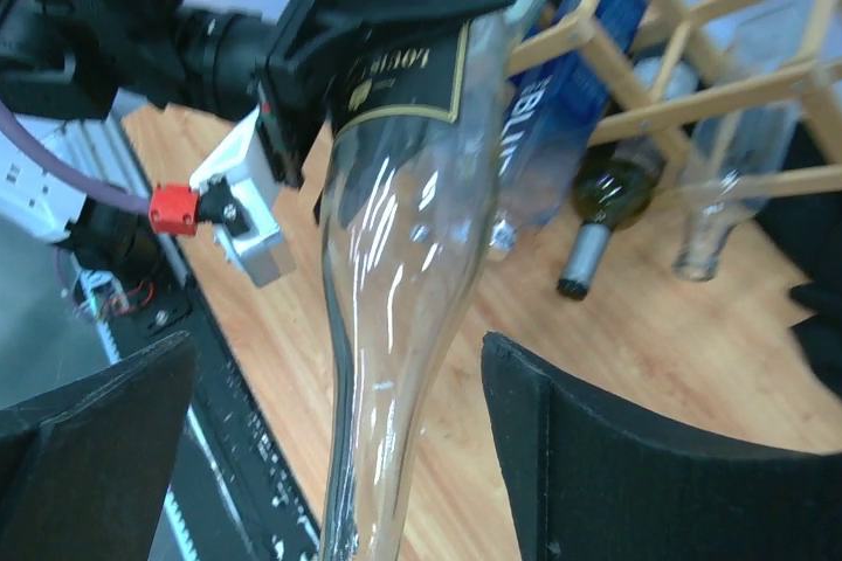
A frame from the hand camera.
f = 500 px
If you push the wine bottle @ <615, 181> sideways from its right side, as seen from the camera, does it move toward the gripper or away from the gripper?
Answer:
toward the gripper
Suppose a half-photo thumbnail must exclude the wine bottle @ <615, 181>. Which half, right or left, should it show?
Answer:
left
